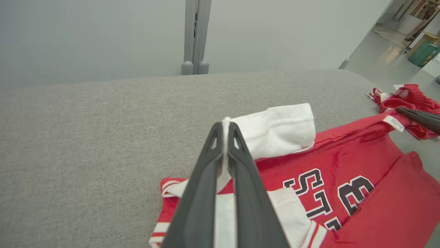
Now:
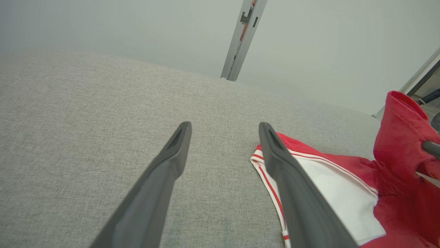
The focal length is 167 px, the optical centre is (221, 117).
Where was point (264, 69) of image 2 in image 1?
[231, 40]
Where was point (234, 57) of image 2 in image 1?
[194, 34]
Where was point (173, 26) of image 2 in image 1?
[103, 14]
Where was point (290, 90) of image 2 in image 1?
[263, 56]
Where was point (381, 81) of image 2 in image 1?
[352, 24]
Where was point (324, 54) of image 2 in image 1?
[294, 8]
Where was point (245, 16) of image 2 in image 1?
out of view
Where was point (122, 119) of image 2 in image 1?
[70, 223]
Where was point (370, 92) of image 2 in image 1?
[342, 39]
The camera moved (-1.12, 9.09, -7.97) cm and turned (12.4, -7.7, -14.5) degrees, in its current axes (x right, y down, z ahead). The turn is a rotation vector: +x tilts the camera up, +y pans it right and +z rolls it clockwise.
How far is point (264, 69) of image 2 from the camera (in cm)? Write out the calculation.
Match in image 1: (231, 40)
Lens distortion: small
Corrected for the turn = (231, 40) rotated by (-12.4, 7.7, 14.5) degrees = (266, 86)
Shift in y = 86 - 69 = 17 px
Pixels from centre = 86 - 117 = -31 px
Depth = (focal length * move down - pixels from centre * move ahead) / shift = (167 * 9.09 - (-31) * (-7.97)) / 17 = (1518.03 - 247.07) / 17 = 1270.96 / 17 = 74.8 cm
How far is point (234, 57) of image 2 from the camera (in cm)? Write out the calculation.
Match in image 1: (194, 34)
Lens distortion: small
Corrected for the turn = (194, 34) rotated by (-12.4, 7.7, 14.5) degrees = (233, 74)
Shift in y = 74 - 57 = 17 px
Pixels from centre = 74 - 117 = -43 px
Depth = (focal length * move down - pixels from centre * move ahead) / shift = (167 * 9.09 - (-43) * (-7.97)) / 17 = (1518.03 - 342.71) / 17 = 1175.32 / 17 = 69.1 cm
